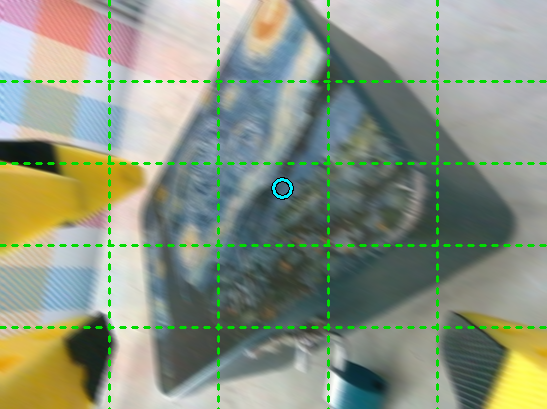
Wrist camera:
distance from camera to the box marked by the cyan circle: 4.7 inches.
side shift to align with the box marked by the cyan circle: Right 0.1 inches.
